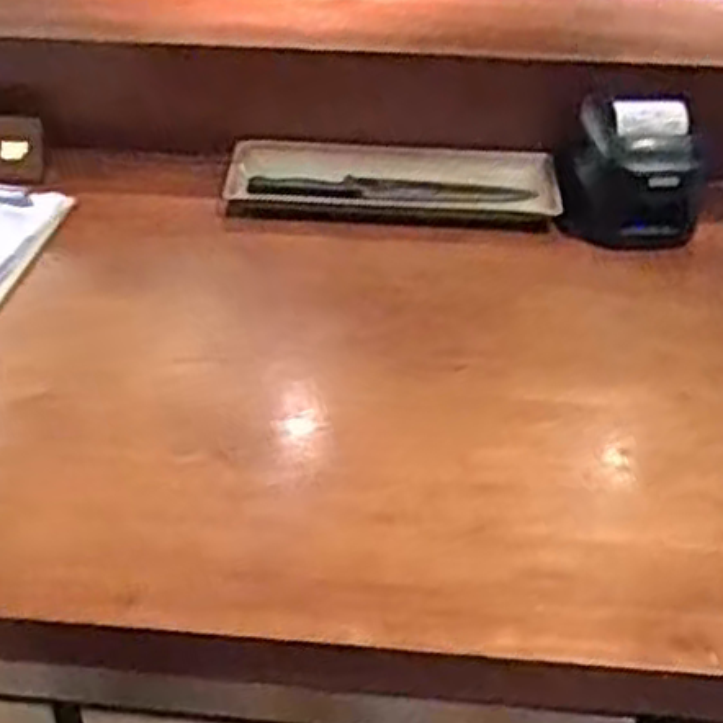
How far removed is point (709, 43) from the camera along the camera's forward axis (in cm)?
138.0

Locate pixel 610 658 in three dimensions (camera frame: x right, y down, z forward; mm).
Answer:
(185, 220, 843)

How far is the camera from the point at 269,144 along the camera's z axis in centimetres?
140.4

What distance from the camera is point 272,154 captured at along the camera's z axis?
137.8cm

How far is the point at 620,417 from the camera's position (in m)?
1.064

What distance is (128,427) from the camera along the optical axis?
1.023 metres

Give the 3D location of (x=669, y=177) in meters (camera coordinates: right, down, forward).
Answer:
(0.333, -0.199, 1.233)

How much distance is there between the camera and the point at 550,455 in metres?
1.015

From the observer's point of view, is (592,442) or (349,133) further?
(349,133)

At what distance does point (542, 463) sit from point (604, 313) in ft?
0.814

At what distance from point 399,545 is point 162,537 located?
0.639 feet

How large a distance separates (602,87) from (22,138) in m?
0.705

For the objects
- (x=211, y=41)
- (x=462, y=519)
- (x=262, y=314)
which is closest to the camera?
(x=462, y=519)

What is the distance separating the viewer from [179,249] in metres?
1.310

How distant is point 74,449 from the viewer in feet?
3.276

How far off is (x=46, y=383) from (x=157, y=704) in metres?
0.334

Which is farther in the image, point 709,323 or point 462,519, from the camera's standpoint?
point 709,323

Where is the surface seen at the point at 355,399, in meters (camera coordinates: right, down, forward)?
(-0.006, 0.036, 1.067)

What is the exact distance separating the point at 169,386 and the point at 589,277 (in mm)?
480

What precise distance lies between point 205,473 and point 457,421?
0.241 meters

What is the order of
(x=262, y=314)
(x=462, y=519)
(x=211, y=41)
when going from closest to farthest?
(x=462, y=519) < (x=262, y=314) < (x=211, y=41)

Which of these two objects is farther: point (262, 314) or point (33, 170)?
point (33, 170)

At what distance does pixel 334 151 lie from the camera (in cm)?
139.3
